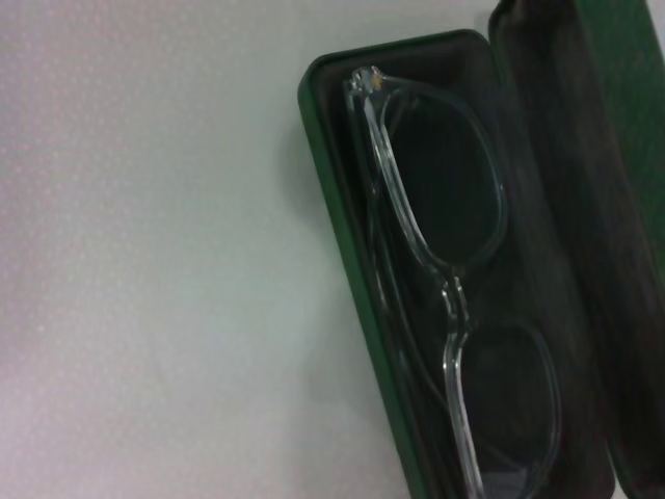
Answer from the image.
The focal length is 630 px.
Give the 3D distance separating the point at <434, 375> and the point at <535, 69>.
Answer: About 99 mm
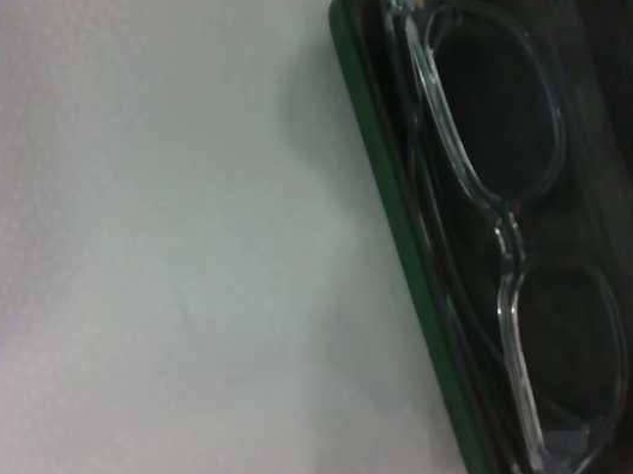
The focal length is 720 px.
Give the 3D distance separating the case at <390, 205> and the point at <619, 368>.
Answer: About 80 mm
